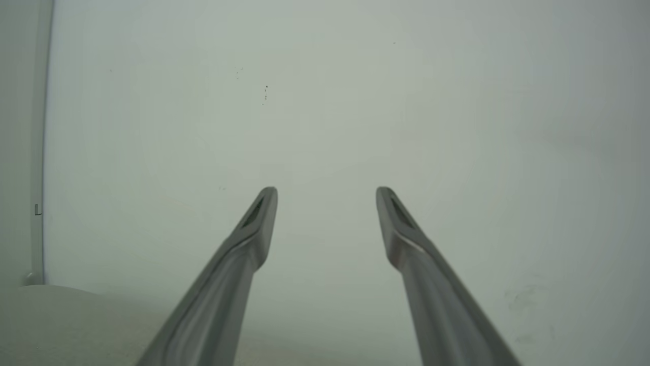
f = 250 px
(1) Distance from camera to the point at (154, 44) minus distance to the point at (584, 46): what is it, in centimetres? No need to be exact. Answer in a sentence.
Solution: The depth gap between the point at (584, 46) and the farther point at (154, 44) is 19cm.
(2) please estimate depth for the point at (66, 256)
Use centimetres. No need to be exact. Answer in a sentence.
Solution: In this image, the depth of the point at (66, 256) is roughly 75cm.
(3) Guess how far the point at (408, 175) is from the lens. Use centimetres. No need to be exact. Answer in a sentence.
Solution: The distance between the lens and the point at (408, 175) is 56cm.
(4) Camera-to-point at (391, 309) range, in centimetres? No need to be exact. Answer in a sentence.
Solution: As far as I can tell, the point at (391, 309) is 57cm from the camera.
